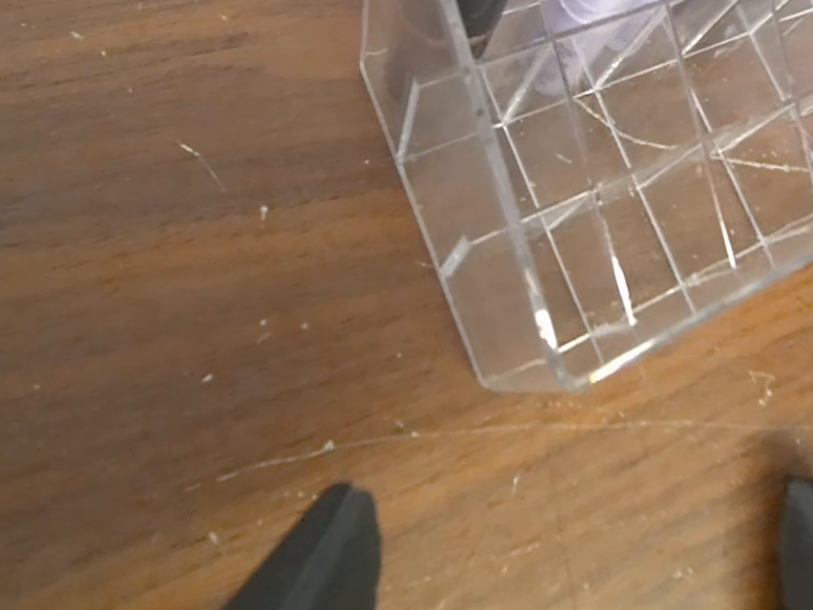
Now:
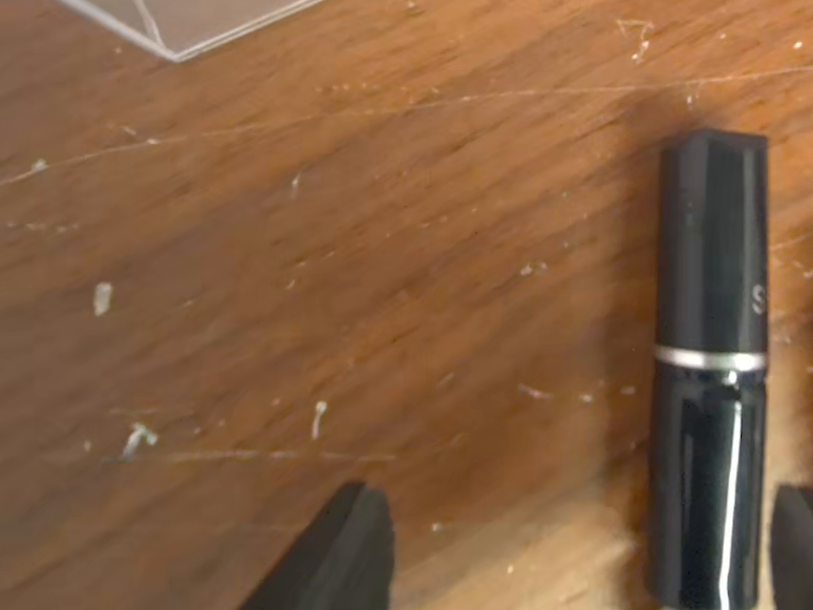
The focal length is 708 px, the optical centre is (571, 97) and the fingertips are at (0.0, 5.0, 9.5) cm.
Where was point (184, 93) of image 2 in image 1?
[442, 397]
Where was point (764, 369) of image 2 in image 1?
out of view
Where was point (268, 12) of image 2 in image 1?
[541, 347]
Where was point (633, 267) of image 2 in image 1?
[753, 580]
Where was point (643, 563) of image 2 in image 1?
out of view
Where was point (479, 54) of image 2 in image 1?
[655, 387]
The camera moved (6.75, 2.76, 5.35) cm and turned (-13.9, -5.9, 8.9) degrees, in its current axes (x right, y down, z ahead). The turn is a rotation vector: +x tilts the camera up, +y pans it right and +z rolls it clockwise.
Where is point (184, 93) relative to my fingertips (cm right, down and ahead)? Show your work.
Match in image 1: (442, 397)
Lens distortion: small
Corrected for the turn = (442, 397) rotated by (13.9, 5.9, -8.9) degrees = (554, 218)
Shift in x = 554 - 184 = 370 px
Pixels from centre = 554 - 571 = -17 px
Depth = (focal length × move right - pixels from centre × move ahead) / shift = (708 × 6.75 - (-17) × 5.35) / 370 = (4779 - (-90.95)) / 370 = 4869.95 / 370 = 13.2 cm
Right of the camera = (x - centre x) × depth / focal length = (184 - 571) × 13.2 / 708 = -7.2 cm
Down from the camera = (y - centre y) × depth / focal length = (93 - 97) × 13.2 / 708 = -0.1 cm
Offset = (right, down, depth) - fingertips = (-7.2, -0.1, 13.2) - (0.0, 5.0, 9.5) = (-7.2, -5.1, 3.7) cm
Between the fingers? no
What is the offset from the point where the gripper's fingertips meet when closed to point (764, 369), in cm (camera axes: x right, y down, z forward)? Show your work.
Match in image 1: out of view, so can't triangulate
Depth by eye ≈ 12.4 cm
Right of the camera ≈ 3.4 cm
Down from the camera ≈ 4.4 cm
Offset = (right, down, depth) - fingertips = (3.4, 4.4, 12.4) - (0.0, 5.0, 9.5) = (3.4, -0.6, 2.9) cm
Between the fingers? no
